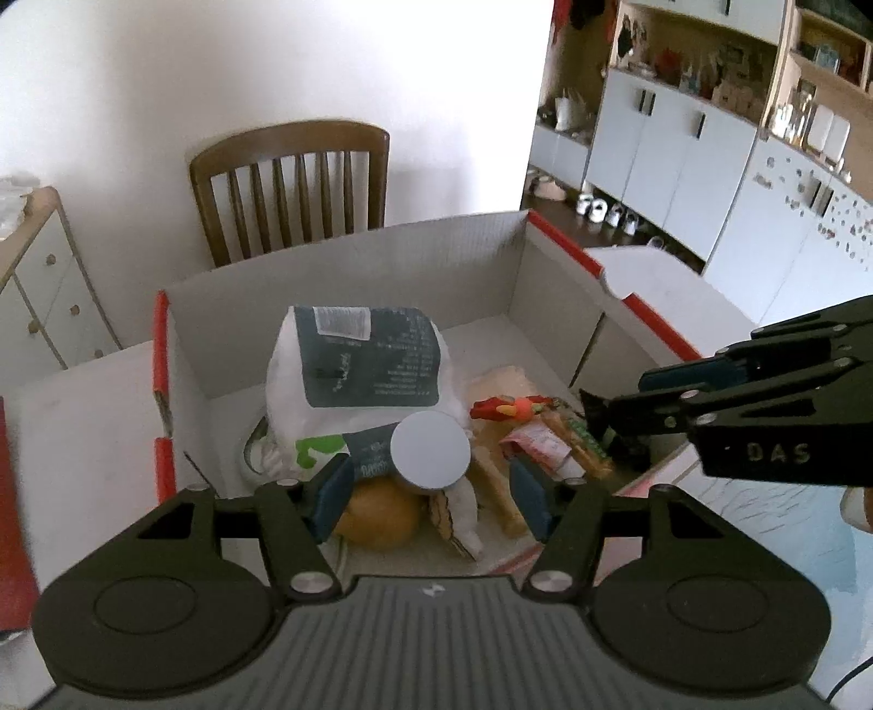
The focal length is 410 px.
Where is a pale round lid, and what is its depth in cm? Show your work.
Pixel: (429, 444)
Edge pixels: (414, 413), (446, 487)
Apparent span = sqrt((446 - 414)^2 + (487 - 413)^2) = 81 px
Real span: about 3.8 cm
Depth = focal length * real span / apparent span = 410 * 3.8 / 81 = 19.2 cm
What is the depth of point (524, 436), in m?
0.228
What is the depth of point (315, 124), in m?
0.774
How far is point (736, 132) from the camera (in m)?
1.293
